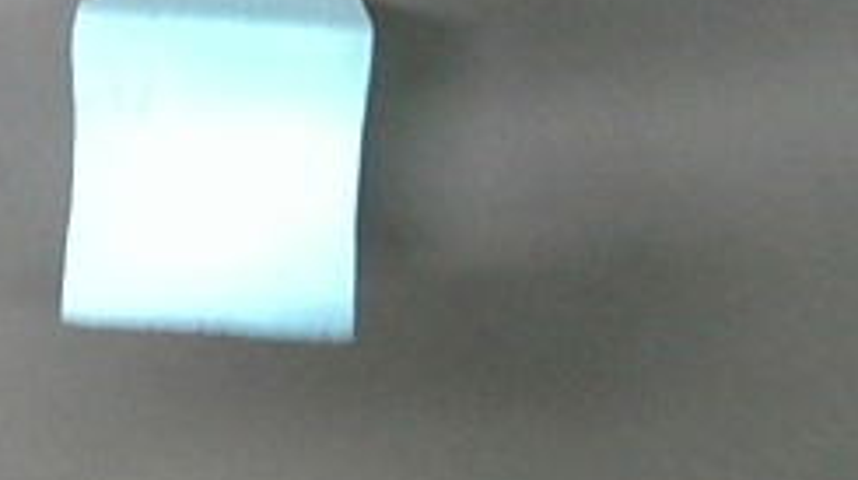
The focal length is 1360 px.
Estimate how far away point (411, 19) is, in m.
0.310
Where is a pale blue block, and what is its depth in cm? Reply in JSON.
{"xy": [222, 92], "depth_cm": 26.1}
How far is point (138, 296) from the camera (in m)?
0.268
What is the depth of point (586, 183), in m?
0.316
